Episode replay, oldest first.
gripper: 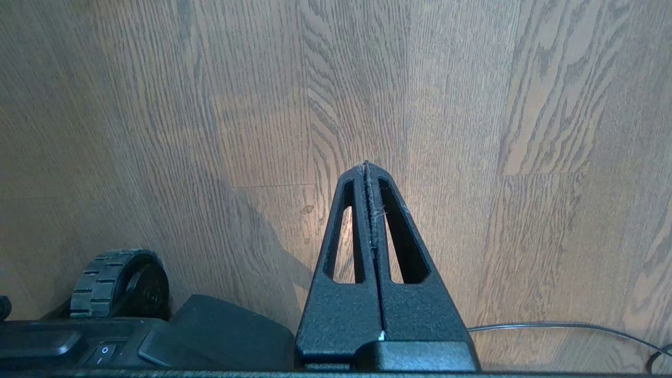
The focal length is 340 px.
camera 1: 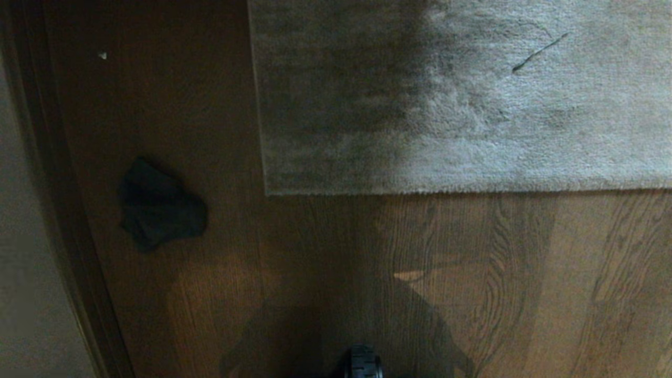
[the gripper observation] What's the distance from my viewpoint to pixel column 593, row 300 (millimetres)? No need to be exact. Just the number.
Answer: 548
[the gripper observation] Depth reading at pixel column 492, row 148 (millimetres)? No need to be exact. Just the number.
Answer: 446
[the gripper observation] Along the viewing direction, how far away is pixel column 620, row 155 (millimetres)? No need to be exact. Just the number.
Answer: 450
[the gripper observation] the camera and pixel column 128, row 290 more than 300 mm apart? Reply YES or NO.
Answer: YES
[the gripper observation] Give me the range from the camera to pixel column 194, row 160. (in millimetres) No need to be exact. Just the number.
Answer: 469
